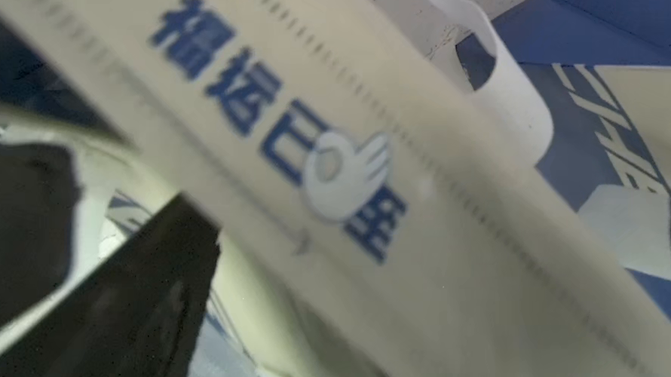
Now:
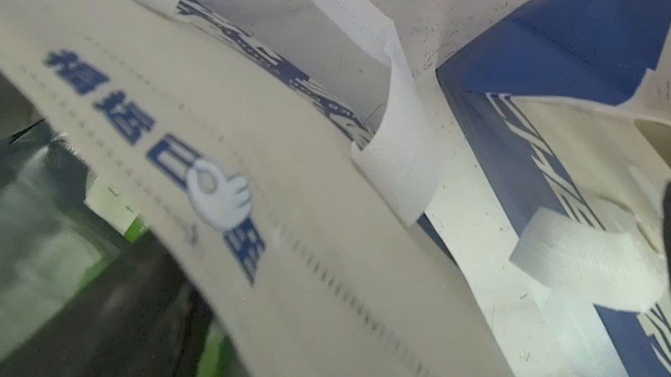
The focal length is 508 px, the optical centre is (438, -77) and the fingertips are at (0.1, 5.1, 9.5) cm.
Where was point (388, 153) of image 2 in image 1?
[508, 98]
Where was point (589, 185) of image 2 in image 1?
out of view
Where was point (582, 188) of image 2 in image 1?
[664, 165]
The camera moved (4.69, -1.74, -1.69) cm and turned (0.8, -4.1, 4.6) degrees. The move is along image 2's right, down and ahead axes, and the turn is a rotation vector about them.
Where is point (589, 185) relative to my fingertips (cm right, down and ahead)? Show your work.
Same point in image 1: out of view, so can't triangulate
Depth ≈ 18.1 cm
Right of the camera ≈ 5.4 cm
Down from the camera ≈ 8.8 cm
From the fingertips = (right, down, depth) − fingertips = (5.4, 8.8, 18.1) − (0.1, 5.1, 9.5) = (5.3, 3.7, 8.6) cm
Is that point where the fingertips would close? no
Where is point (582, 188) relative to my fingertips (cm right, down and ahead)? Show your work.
Same point in image 1: (664, 165)
Lens distortion: small
With the camera's turn undone = (664, 165) rotated by (-0.8, 4.1, -4.6) degrees = (731, 162)
Disparity in x = 731 − 582 = 149 px
Pixels from centre = 731 − 438 = 293 px
Depth = (focal length × move right − pixels from centre × move ahead) / disparity = (508 × 4.69 − 293 × (-1.69)) / 149 = (2382.52 − (-495.17)) / 149 = 2877.69 / 149 = 19.3 cm
Right of the camera ≈ 5.5 cm
Down from the camera ≈ 9.4 cm
From the fingertips = (right, down, depth) − fingertips = (5.5, 9.4, 19.3) − (0.1, 5.1, 9.5) = (5.4, 4.3, 9.8) cm
Is that point where the fingertips would close? no
